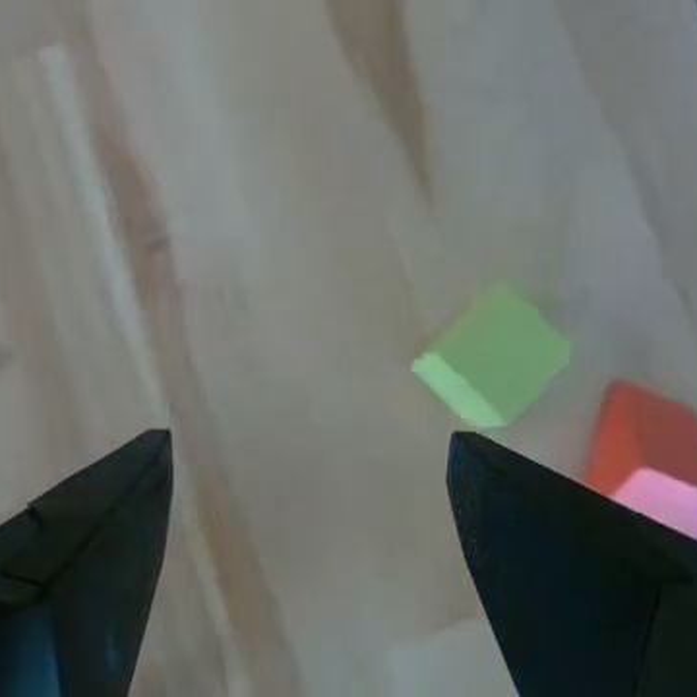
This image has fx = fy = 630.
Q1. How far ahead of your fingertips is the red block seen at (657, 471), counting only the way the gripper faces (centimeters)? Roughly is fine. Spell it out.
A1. Six centimetres

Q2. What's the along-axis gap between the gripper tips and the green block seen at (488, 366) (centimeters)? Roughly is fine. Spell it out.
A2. Seven centimetres

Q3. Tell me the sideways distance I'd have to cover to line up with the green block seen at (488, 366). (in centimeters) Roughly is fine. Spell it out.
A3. Right five centimetres

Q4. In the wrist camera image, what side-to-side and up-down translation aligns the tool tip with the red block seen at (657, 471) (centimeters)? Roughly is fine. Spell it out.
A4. Right ten centimetres; down four centimetres

